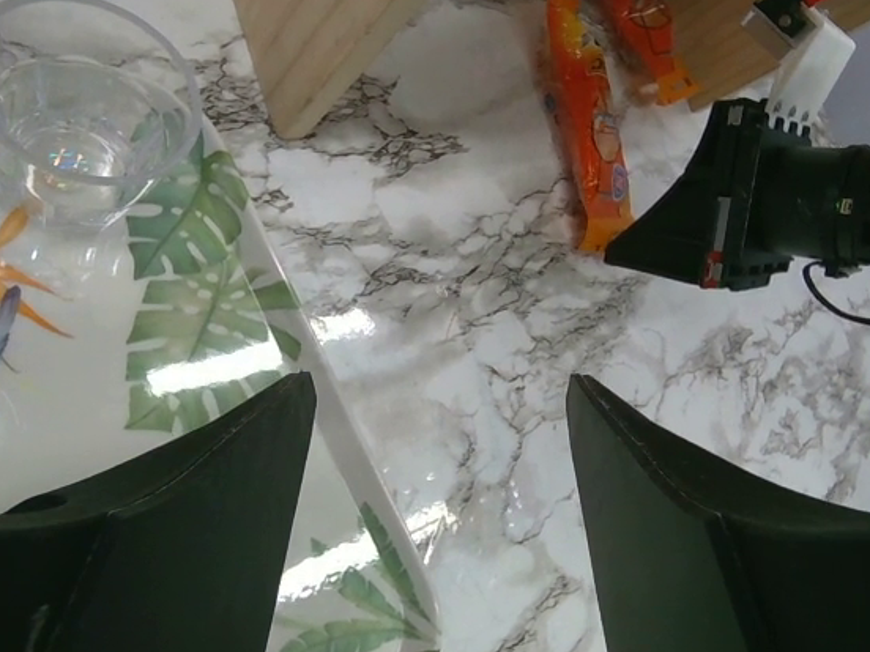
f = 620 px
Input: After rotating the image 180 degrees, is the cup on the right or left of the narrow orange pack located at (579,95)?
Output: right
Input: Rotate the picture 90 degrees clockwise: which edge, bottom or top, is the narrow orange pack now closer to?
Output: bottom
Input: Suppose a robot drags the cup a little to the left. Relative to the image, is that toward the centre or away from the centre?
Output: away from the centre
